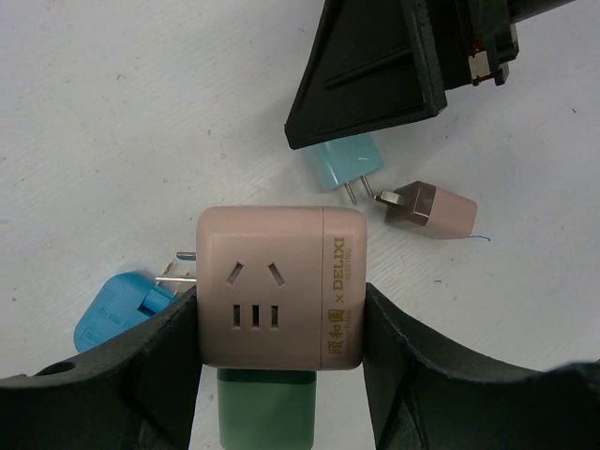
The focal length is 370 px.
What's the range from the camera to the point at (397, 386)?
It's 0.092 m away.

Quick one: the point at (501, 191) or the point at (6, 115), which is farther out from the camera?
The point at (501, 191) is farther.

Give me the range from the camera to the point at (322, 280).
Roughly 0.117 m from the viewpoint.

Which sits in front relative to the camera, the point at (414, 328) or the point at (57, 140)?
The point at (414, 328) is closest.

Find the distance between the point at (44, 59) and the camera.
Roughly 0.239 m.

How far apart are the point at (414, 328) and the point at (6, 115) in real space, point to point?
Roughly 0.279 m.

